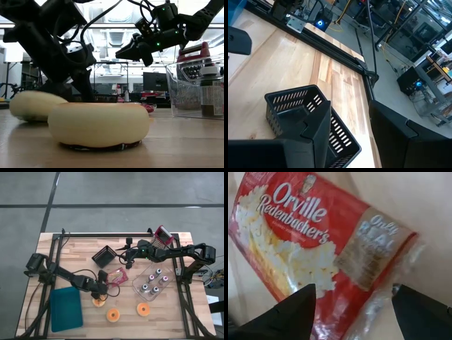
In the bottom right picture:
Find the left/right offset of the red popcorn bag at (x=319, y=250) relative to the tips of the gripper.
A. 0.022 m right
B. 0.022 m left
B. 0.022 m left
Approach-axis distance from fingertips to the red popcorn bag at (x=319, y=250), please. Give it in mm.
15 mm
